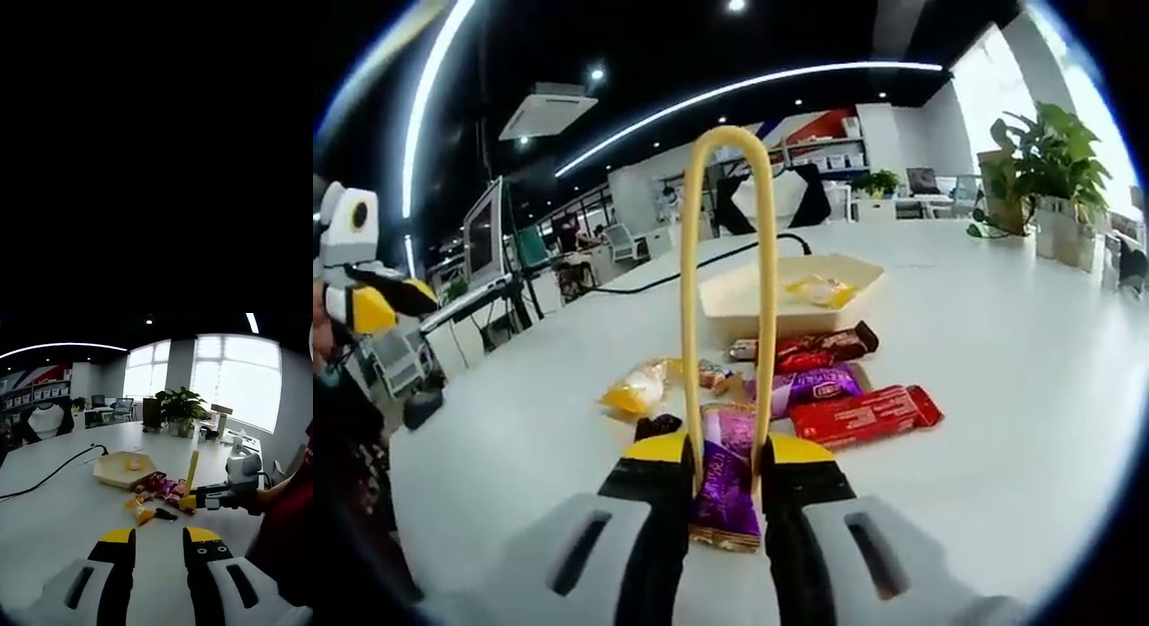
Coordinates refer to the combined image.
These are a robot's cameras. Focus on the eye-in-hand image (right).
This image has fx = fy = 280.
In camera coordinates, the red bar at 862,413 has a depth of 124 mm.
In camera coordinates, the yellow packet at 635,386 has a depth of 184 mm.
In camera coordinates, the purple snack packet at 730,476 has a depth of 95 mm.
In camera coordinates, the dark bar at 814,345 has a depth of 198 mm.
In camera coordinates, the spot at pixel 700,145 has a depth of 63 mm.
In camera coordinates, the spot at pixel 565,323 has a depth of 435 mm.
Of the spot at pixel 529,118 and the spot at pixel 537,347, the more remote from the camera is the spot at pixel 529,118.
